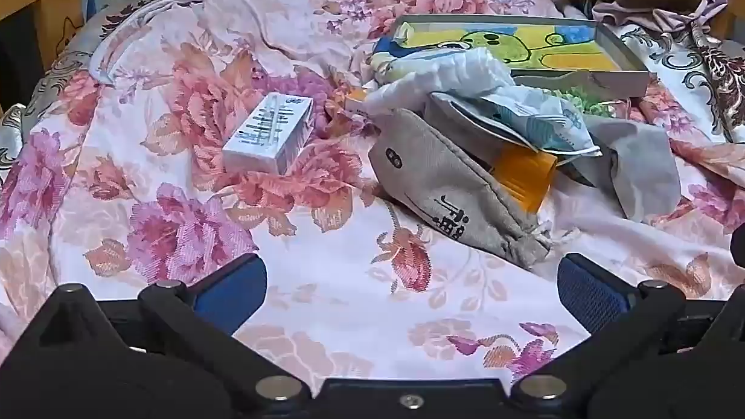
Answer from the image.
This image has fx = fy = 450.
Printed on a clear overhead transparency and flipped over, which side of the grey pouch would the grey sock seen at (643, 165) show up on, left or right?
Left
Which way should the orange cup slide to reach the nearer side edge of the photo, left or right?
Right
To decrease the gap between the grey sock seen at (643, 165) and the grey pouch by moving only the grey sock seen at (643, 165), do I sweep it left or right in the image?
Left
